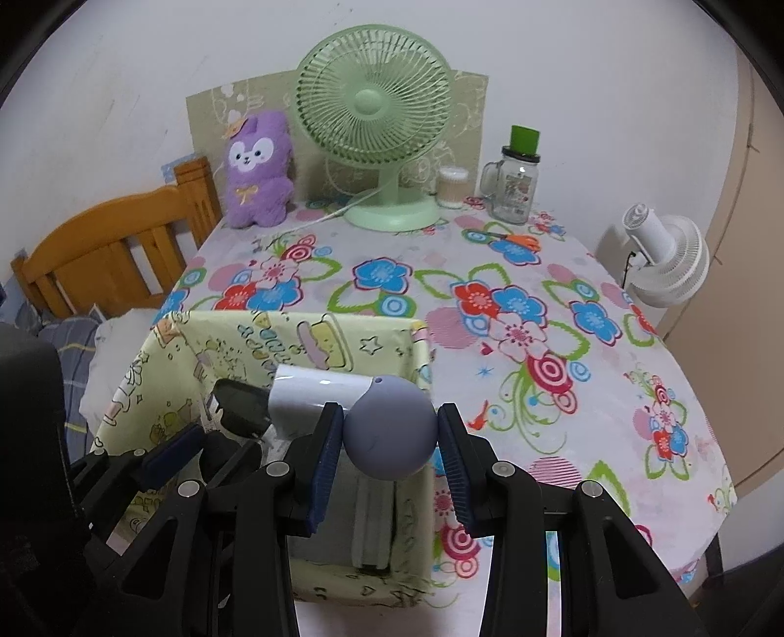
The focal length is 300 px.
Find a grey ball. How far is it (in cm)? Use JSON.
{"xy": [390, 428], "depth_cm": 11.3}
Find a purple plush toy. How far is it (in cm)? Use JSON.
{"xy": [259, 188], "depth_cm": 43.8}
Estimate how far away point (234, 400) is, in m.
0.185
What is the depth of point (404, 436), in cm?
11.1
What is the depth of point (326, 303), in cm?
33.8
